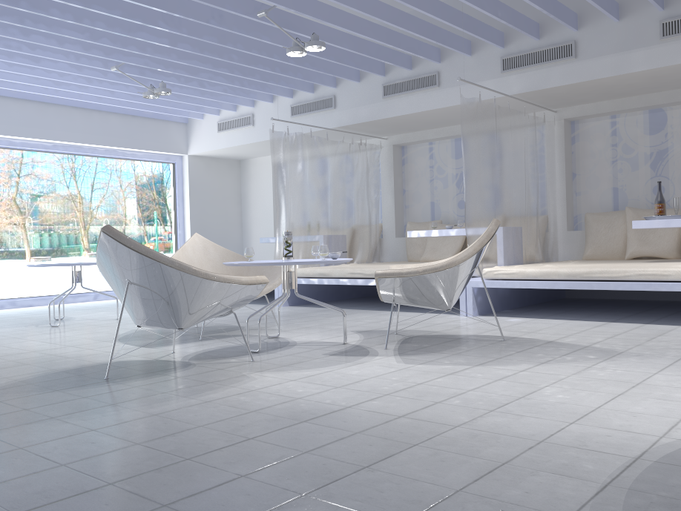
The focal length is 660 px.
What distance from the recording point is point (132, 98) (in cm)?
794

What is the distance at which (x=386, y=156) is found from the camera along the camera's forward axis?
8.42 m

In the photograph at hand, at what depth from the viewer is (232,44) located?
596 centimetres

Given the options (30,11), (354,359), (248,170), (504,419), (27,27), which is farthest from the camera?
(248,170)

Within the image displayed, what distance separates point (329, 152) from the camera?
755 centimetres

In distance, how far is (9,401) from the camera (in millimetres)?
2776

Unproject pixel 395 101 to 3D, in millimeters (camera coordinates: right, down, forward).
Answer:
(596, -1666, 7095)

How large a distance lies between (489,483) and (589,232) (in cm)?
551

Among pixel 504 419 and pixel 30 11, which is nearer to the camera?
pixel 504 419

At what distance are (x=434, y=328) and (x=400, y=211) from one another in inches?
153

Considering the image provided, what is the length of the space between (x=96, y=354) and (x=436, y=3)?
3750 millimetres

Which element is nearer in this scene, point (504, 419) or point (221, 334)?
point (504, 419)

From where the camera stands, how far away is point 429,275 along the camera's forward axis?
374cm

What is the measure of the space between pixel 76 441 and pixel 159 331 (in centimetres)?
293

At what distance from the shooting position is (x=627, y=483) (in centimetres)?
166

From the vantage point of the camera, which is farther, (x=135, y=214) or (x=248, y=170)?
(x=135, y=214)

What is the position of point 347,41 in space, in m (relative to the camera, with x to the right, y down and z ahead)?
(0.07, -1.99, 6.12)

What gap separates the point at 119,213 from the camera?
10.6 m

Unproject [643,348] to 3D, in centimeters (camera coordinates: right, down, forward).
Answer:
(167, 51, 365)

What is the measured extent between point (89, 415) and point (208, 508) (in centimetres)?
112

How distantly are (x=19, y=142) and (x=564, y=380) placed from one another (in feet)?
23.2

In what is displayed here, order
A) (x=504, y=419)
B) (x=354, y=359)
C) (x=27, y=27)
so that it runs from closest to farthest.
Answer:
(x=504, y=419), (x=354, y=359), (x=27, y=27)

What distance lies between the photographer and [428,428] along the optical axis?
2204 millimetres
